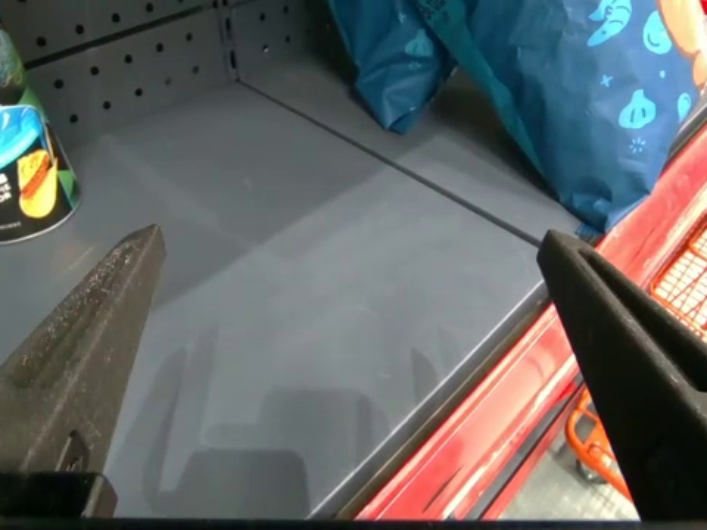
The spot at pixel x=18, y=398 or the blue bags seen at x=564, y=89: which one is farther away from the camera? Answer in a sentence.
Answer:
When the spot at pixel x=18, y=398 and the blue bags seen at x=564, y=89 are compared by camera distance, the farther is the blue bags seen at x=564, y=89.
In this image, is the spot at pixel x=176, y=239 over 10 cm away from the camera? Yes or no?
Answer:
Yes
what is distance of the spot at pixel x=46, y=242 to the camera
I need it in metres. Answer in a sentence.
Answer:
Looking through the camera, the spot at pixel x=46, y=242 is about 0.265 m away.
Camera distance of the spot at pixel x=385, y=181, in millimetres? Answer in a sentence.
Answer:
In this image, the depth of the spot at pixel x=385, y=181 is roughly 314 mm.
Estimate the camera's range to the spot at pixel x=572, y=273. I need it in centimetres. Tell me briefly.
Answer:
The depth of the spot at pixel x=572, y=273 is 11.4 cm.
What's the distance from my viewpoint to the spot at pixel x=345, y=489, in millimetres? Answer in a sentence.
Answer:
The spot at pixel x=345, y=489 lies at roughly 187 mm from the camera.
